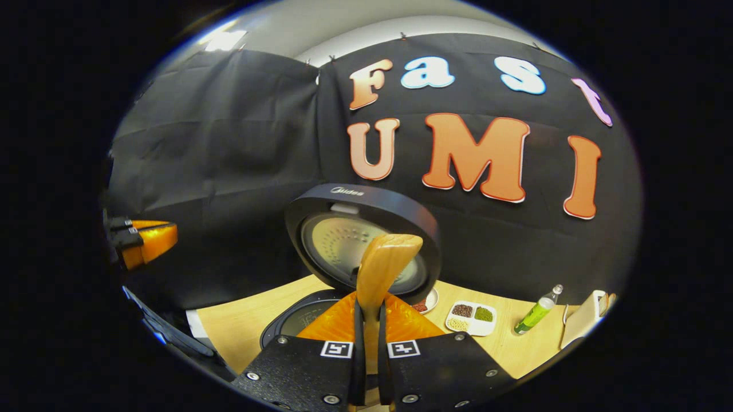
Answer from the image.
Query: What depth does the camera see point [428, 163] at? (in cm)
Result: Somewhere near 60.8 centimetres.
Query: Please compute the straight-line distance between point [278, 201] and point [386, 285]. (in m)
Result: Around 0.911 metres, point to point.
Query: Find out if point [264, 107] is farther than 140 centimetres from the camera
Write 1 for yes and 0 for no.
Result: 0
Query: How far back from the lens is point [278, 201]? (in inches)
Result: 34.4 inches or so.
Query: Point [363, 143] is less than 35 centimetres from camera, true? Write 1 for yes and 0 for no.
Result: 0
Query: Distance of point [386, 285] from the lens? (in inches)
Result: I'd say 4.2 inches.
